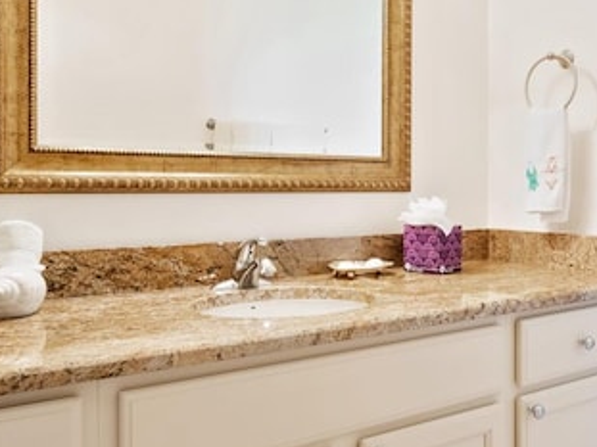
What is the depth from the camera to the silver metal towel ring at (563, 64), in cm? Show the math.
Edges: (563, 49), (563, 109)
Physical span across the line of sight: about 17.5 cm
Span in pixels = 109 - 49 = 60 px
Focal length: about 620 px
Depth = focal length * physical span / span in pixels = 620 * 17.5 / 60 = 180.8 cm
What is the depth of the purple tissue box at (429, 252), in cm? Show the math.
Edges: (402, 248), (463, 248)
Physical span across the line of sight: about 16.9 cm
Span in pixels = 463 - 402 = 61 px
Depth = focal length * physical span / span in pixels = 620 * 16.9 / 61 = 171.8 cm
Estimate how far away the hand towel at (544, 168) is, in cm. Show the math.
Edges: (546, 107), (546, 216)
Physical span across the line of sight: about 30.6 cm
Span in pixels = 216 - 107 = 109 px
Depth = focal length * physical span / span in pixels = 620 * 30.6 / 109 = 174.1 cm
